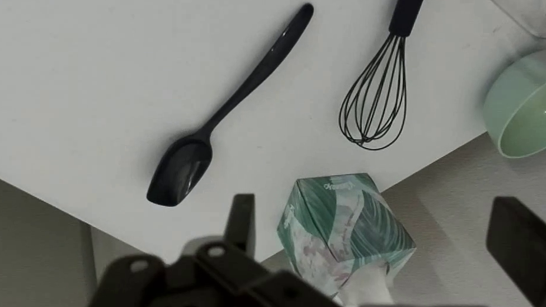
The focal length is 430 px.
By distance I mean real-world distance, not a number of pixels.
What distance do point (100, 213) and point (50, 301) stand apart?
0.53m

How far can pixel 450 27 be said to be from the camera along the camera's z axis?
1.493ft

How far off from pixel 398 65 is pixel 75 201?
0.37m

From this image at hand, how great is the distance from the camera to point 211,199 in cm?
52.7

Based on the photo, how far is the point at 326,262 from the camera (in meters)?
0.50

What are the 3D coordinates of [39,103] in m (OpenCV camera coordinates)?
(-0.192, -0.041, 0.367)

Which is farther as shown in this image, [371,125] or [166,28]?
[371,125]

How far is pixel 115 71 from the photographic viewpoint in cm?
37.0

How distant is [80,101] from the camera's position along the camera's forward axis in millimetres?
377

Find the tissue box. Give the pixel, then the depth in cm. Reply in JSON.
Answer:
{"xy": [350, 225], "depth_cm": 51.8}

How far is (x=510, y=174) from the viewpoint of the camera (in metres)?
0.78

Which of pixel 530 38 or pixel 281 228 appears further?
pixel 281 228

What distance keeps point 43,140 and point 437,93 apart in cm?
43.3

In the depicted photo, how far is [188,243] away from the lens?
0.57m

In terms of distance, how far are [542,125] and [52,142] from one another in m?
0.59

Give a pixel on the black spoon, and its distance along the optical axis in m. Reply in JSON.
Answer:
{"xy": [239, 95], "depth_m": 0.415}

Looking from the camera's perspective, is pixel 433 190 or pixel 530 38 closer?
pixel 530 38

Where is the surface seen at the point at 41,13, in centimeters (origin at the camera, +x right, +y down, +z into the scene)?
(-16.5, -10.0, 31.9)

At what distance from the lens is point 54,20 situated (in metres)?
0.33

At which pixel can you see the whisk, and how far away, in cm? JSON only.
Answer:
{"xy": [401, 25], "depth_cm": 40.5}
